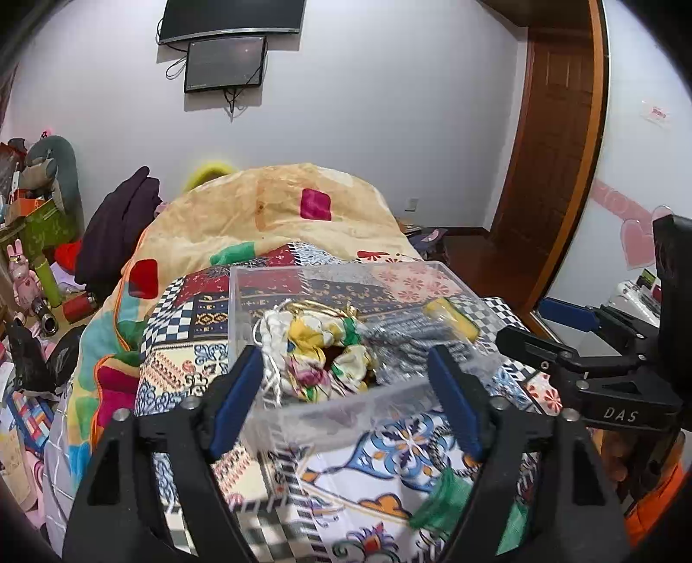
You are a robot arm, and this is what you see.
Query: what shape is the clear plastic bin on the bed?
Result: It's a rectangular box with an open top.
Query: In terms of distance from the camera, by what margin does the wooden door located at x=554, y=143 exceed the folded yellow quilt located at x=277, y=208? Use a full sentence.
Result: The camera's distance to the wooden door located at x=554, y=143 is greater than its distance to the folded yellow quilt located at x=277, y=208 by 25.8 in.
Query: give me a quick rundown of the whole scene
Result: It's a bedroom with a bed covered in patterned fabric, and a clear bin of cloth and plastic-wrapped items sits on it. The left side is cluttered with toys, bottles and clothes. There's a brown door at the back right and dark screens on the wall.
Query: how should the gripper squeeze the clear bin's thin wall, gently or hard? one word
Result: Gently
Query: Give me the range from the camera to the spot located at x=402, y=338. Use a full sentence.
Result: The spot located at x=402, y=338 is at a depth of 8.2 in.
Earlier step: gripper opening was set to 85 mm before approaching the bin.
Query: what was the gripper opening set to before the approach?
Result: 85 mm
